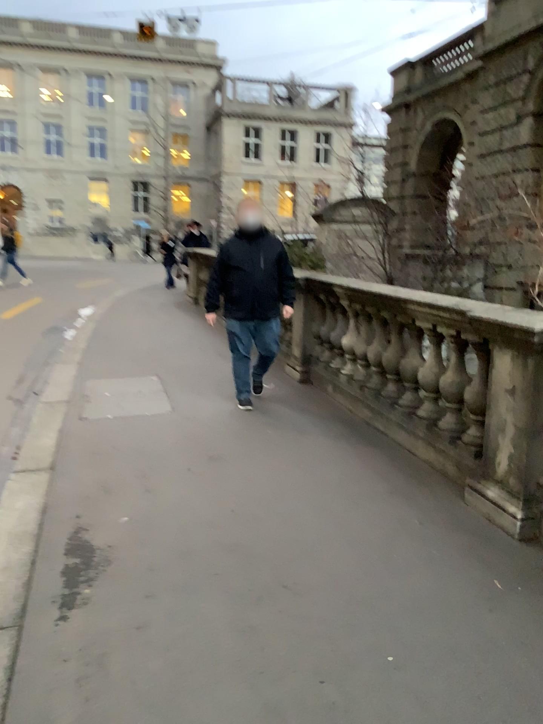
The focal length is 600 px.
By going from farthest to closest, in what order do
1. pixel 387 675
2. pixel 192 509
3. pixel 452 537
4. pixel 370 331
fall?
pixel 370 331
pixel 192 509
pixel 452 537
pixel 387 675

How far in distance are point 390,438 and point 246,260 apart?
5.96 feet

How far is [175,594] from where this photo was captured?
2447mm

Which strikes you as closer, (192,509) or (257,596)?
(257,596)

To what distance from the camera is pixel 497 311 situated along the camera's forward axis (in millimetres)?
2980

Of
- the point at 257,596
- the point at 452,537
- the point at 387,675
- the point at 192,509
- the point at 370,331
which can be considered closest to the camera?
the point at 387,675

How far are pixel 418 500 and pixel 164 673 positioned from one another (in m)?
1.77

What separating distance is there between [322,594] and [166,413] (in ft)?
8.86

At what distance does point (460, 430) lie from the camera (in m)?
3.62

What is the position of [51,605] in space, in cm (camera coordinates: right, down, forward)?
(-88, 100, 239)

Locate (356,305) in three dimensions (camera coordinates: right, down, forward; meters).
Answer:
(0.71, -0.40, 4.91)

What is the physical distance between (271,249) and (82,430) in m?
2.07

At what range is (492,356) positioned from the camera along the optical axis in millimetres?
3086

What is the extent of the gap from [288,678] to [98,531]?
52.2 inches

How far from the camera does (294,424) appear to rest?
4.65 meters

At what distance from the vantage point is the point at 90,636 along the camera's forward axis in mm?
2203

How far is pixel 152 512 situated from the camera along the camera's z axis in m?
3.14

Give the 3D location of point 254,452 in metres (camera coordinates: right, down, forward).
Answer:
(-0.11, 0.66, 4.00)

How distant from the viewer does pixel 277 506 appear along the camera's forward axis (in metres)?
3.22

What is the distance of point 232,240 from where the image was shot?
488cm

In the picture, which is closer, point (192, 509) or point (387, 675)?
point (387, 675)

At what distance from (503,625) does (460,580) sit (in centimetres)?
30
